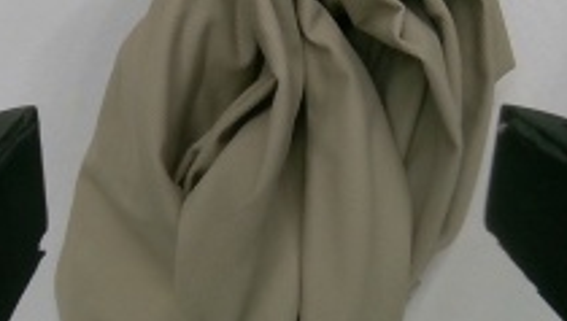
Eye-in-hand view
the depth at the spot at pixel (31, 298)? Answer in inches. 9.2 inches
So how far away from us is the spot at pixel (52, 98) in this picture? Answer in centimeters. 25.9 centimeters
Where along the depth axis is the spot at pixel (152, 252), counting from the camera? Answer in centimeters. 19.7 centimeters
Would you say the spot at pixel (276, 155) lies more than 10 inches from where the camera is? No
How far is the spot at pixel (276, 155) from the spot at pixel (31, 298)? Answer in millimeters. 129 millimeters
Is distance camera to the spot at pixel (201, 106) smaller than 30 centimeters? Yes
